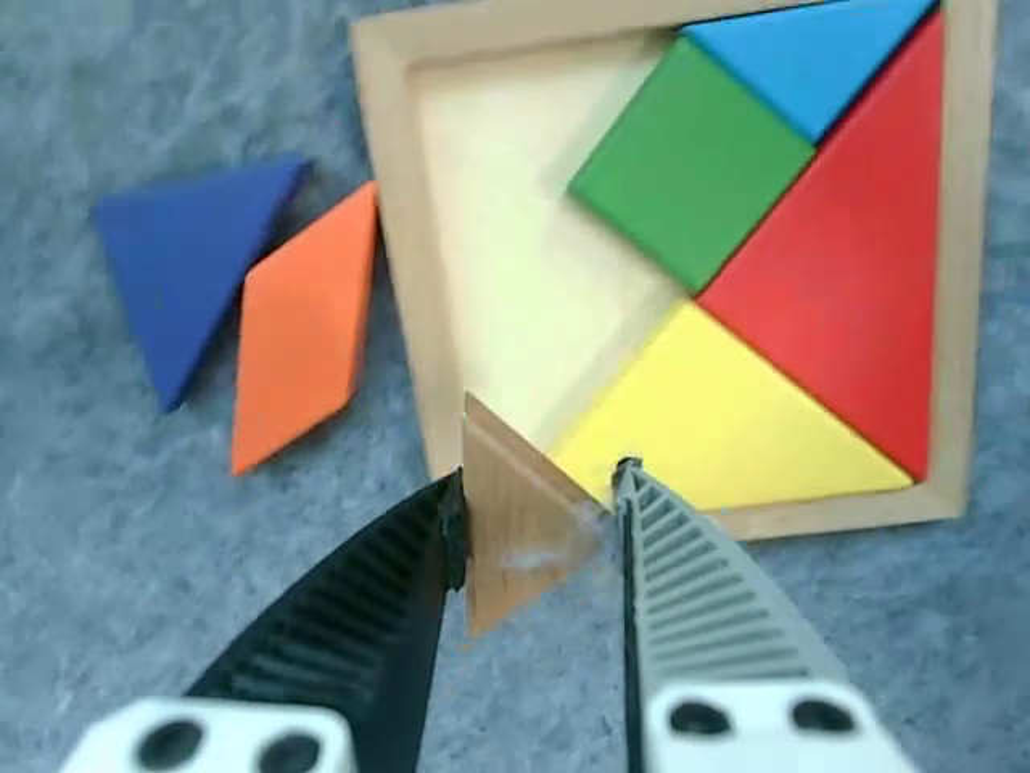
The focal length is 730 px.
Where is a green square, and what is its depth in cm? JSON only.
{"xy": [696, 160], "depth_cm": 14.2}
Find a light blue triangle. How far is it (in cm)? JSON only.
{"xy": [807, 57], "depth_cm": 13.6}
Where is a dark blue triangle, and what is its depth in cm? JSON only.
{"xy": [184, 240], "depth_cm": 15.2}
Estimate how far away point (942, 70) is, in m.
0.14
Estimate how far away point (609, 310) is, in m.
0.16
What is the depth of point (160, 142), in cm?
15.4
